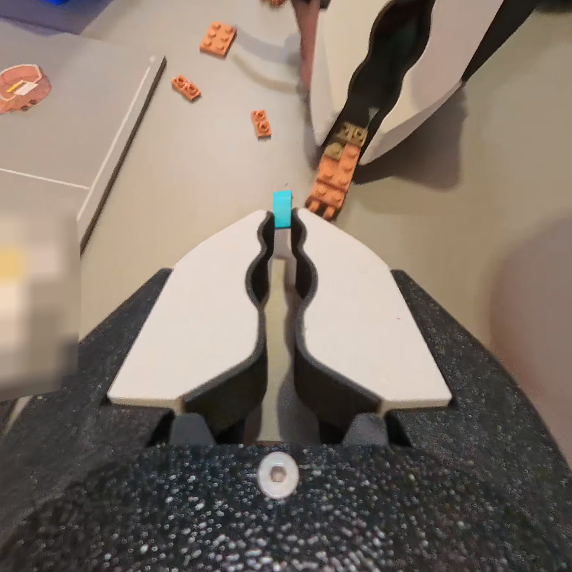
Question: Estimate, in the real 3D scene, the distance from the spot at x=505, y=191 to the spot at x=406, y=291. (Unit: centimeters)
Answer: 15.2 centimeters

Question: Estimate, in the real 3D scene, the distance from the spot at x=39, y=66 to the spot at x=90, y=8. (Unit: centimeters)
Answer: 5.5 centimeters

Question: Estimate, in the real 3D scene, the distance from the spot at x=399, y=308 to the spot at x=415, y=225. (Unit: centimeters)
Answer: 11.1 centimeters

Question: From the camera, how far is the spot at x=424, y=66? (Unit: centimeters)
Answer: 14.0 centimeters

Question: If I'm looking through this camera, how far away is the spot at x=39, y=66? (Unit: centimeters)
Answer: 17.1 centimeters

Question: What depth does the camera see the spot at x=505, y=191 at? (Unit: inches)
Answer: 7.6 inches

